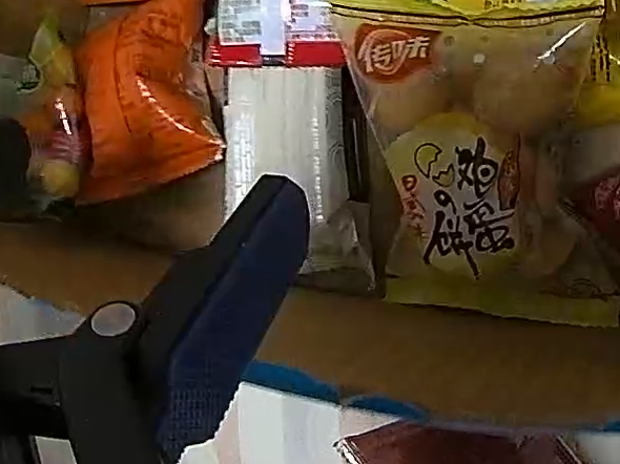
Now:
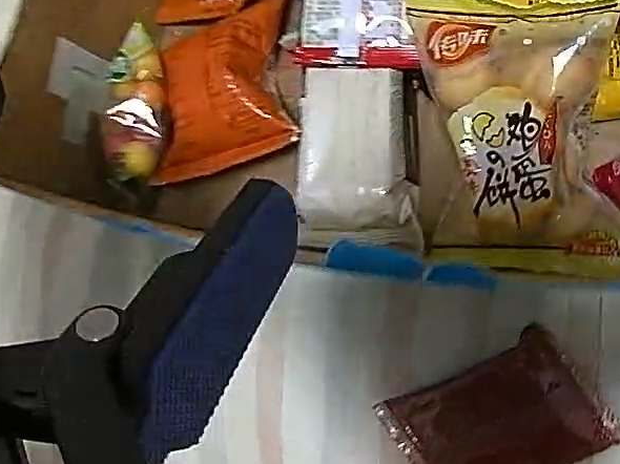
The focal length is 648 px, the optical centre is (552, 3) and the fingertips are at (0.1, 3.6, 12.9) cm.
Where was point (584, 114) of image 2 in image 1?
[559, 131]
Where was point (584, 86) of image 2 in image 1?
[556, 107]
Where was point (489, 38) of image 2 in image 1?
[430, 50]
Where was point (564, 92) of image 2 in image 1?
[528, 123]
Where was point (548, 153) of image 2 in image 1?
[510, 195]
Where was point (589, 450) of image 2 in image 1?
out of view
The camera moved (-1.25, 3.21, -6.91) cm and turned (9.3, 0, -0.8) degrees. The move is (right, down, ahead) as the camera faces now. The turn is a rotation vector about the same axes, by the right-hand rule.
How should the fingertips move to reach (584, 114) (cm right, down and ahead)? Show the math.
In image 1: (559, 131)
Lens distortion: small
Without the rotation = (559, 131) rotated by (-9.3, 0, 0.8) degrees = (557, 245)
Shift in y = 245 - 114 = 131 px
Pixels from centre = 245 - 3 = 242 px
Depth = (focal length · move down - pixels from centre · move ahead) / shift = (648 · 3.21 - 242 · (-6.91)) / 131 = (2080.08 - (-1672.22)) / 131 = 3752.3 / 131 = 28.6 cm
Right of the camera = (x - centre x) · depth / focal length = (584 - 552) · 28.6 / 648 = 1.4 cm
Down from the camera = (y - centre y) · depth / focal length = (114 - 3) · 28.6 / 648 = 4.9 cm
From the fingertips = (right, down, depth) - fingertips = (1.4, 4.9, 28.6) - (0.1, 3.6, 12.9) = (1.3, 1.3, 15.7) cm
Between the fingers? no
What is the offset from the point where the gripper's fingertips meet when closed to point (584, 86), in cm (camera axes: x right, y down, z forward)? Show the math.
In image 1: (556, 107)
Lens distortion: small
Without the rotation = (556, 107) rotated by (-9.3, 0, 0.8) degrees = (554, 219)
Shift in y = 219 - 86 = 133 px
Pixels from centre = 219 - 3 = 216 px
Depth = (focal length · move down - pixels from centre · move ahead) / shift = (648 · 3.21 - 216 · (-6.91)) / 133 = (2080.08 - (-1492.56)) / 133 = 3572.64 / 133 = 26.9 cm
Right of the camera = (x - centre x) · depth / focal length = (584 - 552) · 26.9 / 648 = 1.3 cm
Down from the camera = (y - centre y) · depth / focal length = (86 - 3) · 26.9 / 648 = 3.4 cm
From the fingertips = (right, down, depth) - fingertips = (1.3, 3.4, 26.9) - (0.1, 3.6, 12.9) = (1.2, -0.2, 14.0) cm
Between the fingers? no
